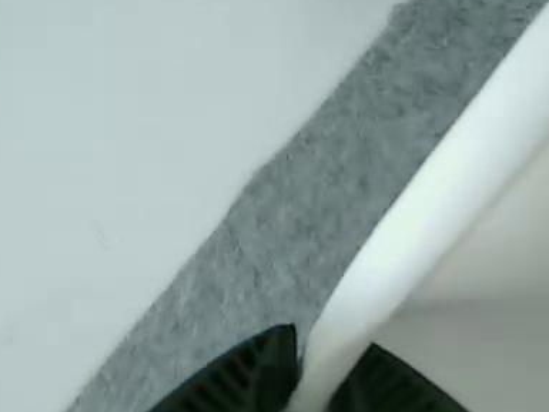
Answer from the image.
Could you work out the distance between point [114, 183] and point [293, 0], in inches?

Approximately 3.9 in.

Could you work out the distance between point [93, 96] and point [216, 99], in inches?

Approximately 2.0 in.

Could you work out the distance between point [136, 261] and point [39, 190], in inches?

Approximately 2.1 in.

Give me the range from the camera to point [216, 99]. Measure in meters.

Close to 0.242 m.

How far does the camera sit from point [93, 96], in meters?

Looks like 0.259 m.

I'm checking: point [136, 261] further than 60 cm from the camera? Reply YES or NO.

NO

